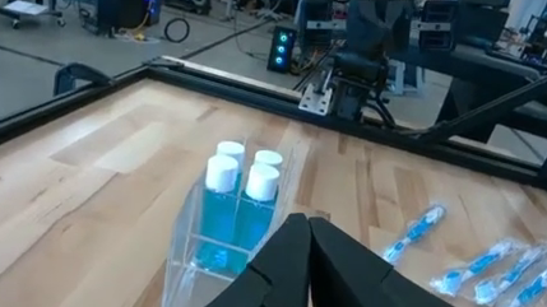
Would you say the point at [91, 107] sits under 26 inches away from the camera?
yes
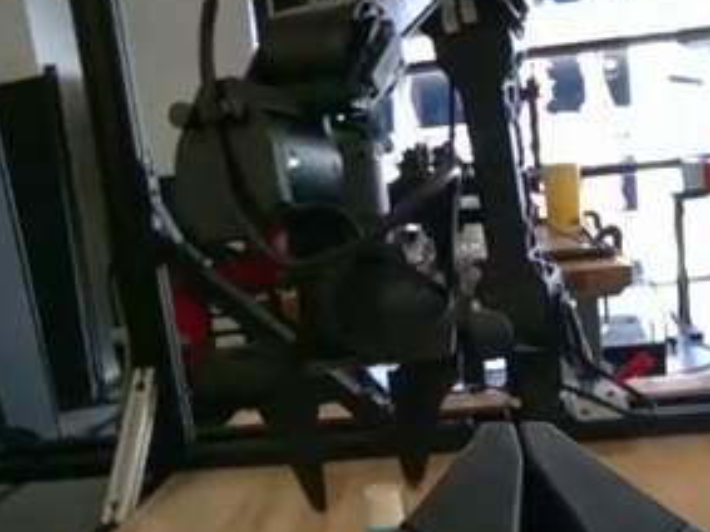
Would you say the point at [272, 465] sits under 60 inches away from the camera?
yes
